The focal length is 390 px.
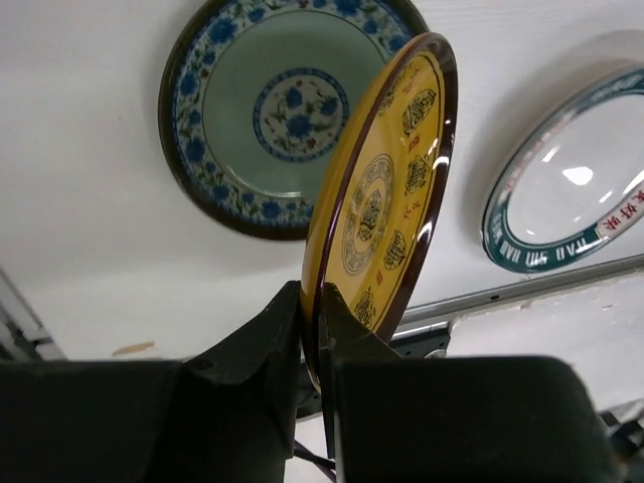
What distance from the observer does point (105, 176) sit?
20.8cm

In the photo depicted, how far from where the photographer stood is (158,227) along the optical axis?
0.238 meters

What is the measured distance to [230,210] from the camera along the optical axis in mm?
230

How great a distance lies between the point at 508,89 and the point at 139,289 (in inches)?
10.74

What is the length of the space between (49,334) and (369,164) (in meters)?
0.249

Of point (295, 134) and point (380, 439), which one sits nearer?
point (380, 439)

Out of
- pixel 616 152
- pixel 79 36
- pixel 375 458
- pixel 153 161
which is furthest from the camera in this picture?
pixel 616 152

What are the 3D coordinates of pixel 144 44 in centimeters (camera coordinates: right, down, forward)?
(-8.1, -9.1, 17.5)

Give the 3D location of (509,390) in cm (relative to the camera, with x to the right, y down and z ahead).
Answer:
(1.5, 1.2, 3.2)

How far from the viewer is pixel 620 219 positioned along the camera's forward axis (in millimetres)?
343

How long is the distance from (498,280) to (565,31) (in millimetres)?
224

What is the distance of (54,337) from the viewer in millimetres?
269

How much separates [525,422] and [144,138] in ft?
0.700

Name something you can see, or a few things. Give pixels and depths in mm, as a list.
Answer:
- blue-flowered plate (253, 112): 206 mm

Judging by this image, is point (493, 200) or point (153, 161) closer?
point (153, 161)

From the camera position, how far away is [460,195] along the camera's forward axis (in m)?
0.294

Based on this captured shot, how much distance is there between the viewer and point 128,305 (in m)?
0.270

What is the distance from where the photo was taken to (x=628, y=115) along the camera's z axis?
0.900ft
